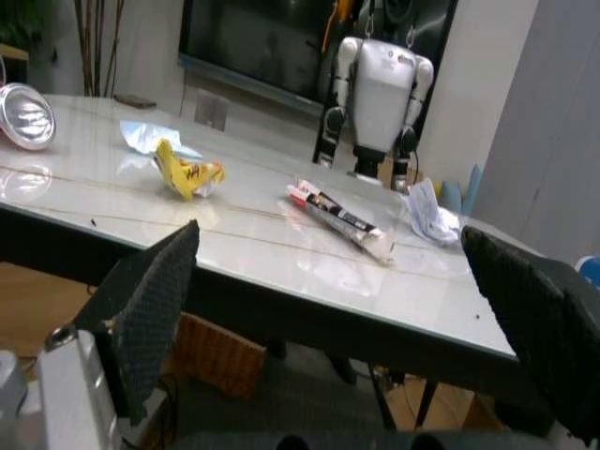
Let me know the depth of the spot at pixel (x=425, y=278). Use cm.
39.5 centimeters

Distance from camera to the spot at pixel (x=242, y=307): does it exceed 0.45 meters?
no

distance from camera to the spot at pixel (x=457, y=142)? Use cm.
253.4 centimeters

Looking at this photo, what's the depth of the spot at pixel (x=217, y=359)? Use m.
1.026 meters

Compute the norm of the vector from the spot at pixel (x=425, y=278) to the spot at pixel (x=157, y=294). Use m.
0.370 meters

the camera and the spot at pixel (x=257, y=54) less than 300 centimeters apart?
yes

